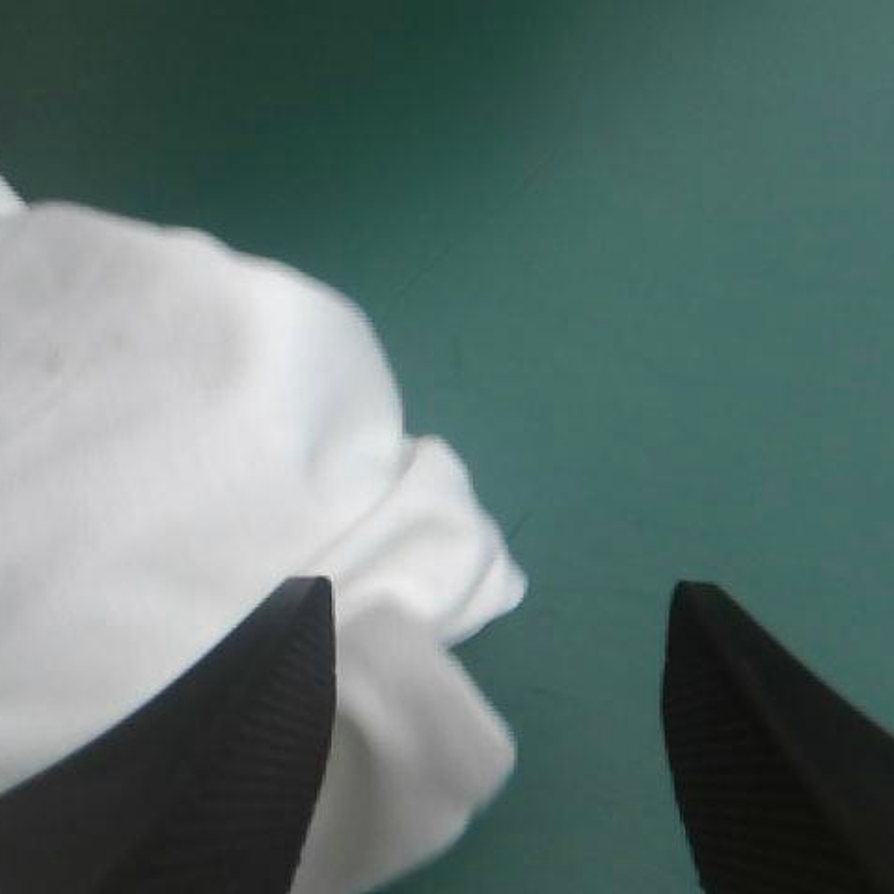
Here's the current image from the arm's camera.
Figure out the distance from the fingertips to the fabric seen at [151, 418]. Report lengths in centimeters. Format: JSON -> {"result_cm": 16.0}
